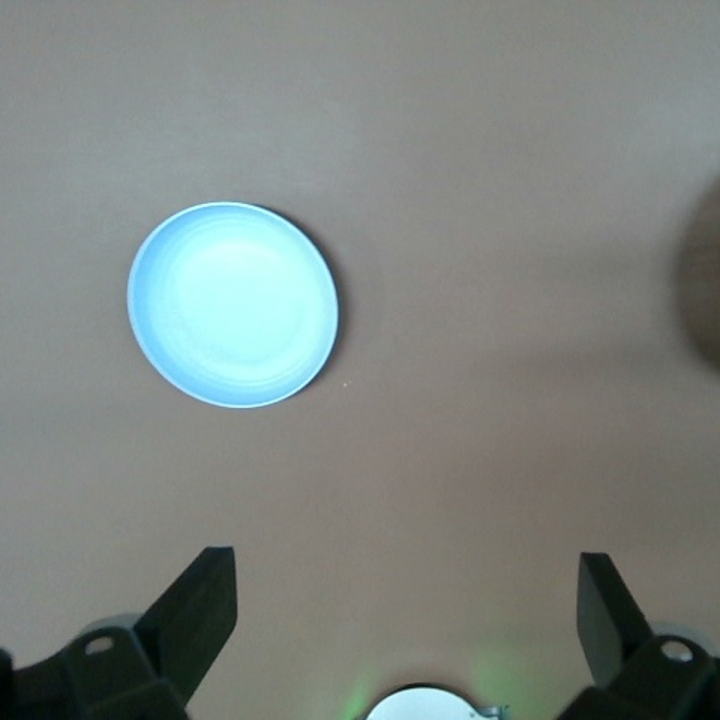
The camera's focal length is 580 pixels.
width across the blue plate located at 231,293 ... 199 millimeters.
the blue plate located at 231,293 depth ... 569 millimeters.
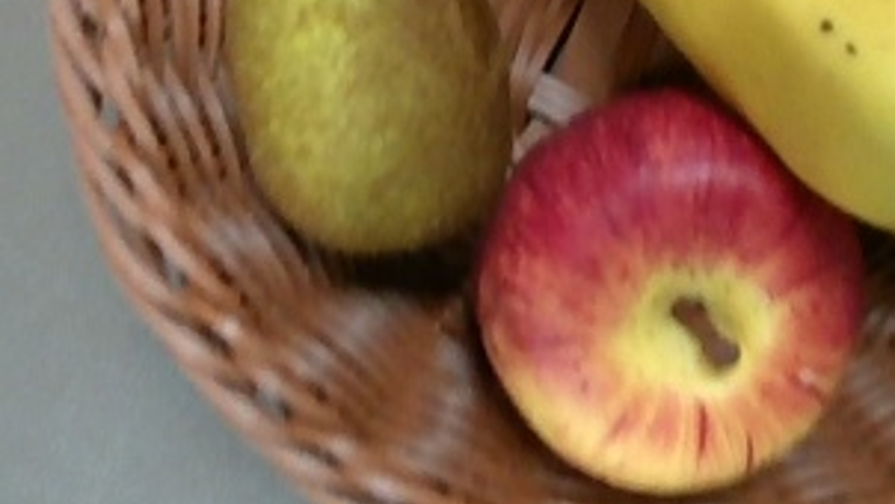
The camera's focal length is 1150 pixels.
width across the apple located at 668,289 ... 68 millimeters.
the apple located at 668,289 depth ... 194 millimeters.
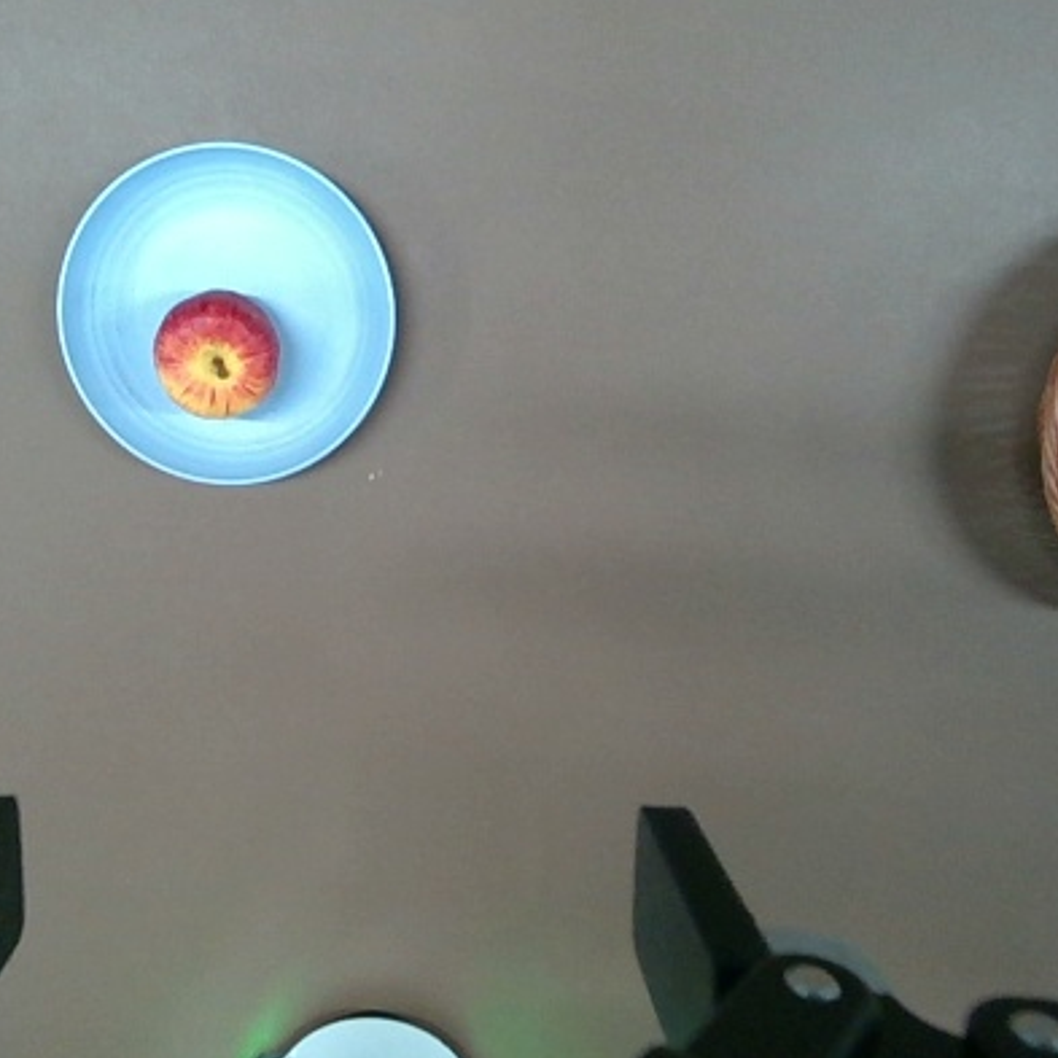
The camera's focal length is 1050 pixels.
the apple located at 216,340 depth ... 575 millimeters.
